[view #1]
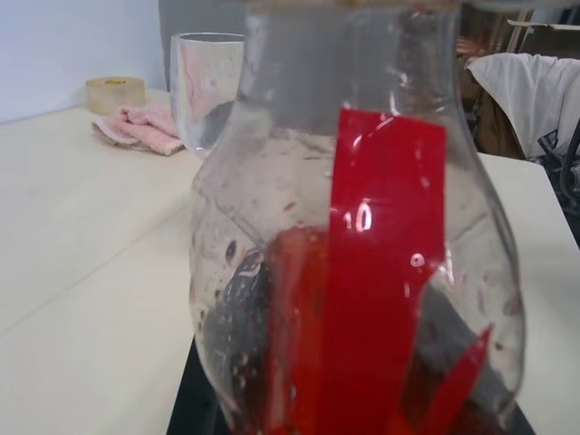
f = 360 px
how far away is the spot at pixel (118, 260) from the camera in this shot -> 0.308m.
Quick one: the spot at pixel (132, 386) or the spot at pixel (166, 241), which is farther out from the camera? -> The spot at pixel (166, 241).
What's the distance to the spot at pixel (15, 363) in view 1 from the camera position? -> 0.221m.
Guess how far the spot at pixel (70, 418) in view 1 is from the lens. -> 0.196m.
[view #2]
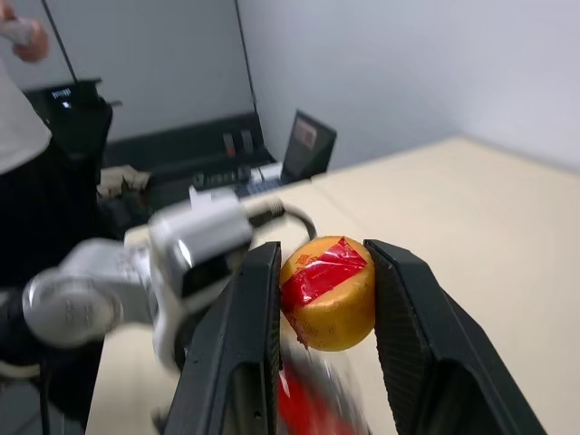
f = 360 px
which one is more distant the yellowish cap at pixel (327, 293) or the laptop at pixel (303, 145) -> The laptop.
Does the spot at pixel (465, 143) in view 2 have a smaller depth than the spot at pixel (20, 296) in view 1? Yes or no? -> No.
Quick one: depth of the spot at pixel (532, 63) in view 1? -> 1.214m.
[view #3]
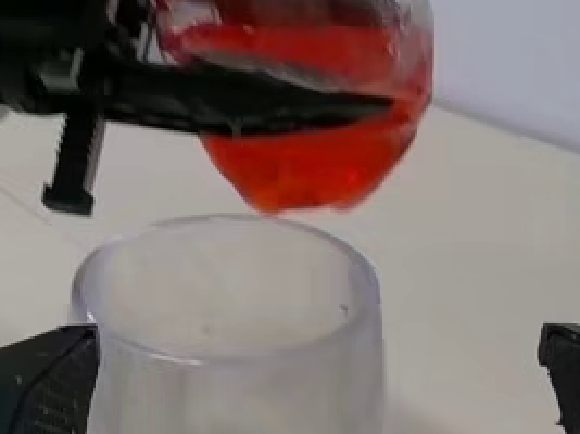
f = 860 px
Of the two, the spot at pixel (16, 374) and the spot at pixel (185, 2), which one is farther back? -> The spot at pixel (185, 2).
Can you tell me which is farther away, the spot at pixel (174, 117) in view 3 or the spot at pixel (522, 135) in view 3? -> The spot at pixel (522, 135) in view 3.
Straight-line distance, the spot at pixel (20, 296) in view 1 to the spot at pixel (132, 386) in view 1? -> 0.126m.
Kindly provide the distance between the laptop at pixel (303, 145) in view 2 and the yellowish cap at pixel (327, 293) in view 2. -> 0.875m.
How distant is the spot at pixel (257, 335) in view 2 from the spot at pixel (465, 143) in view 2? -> 0.830m.
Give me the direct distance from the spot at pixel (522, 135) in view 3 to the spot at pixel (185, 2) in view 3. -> 0.535m.
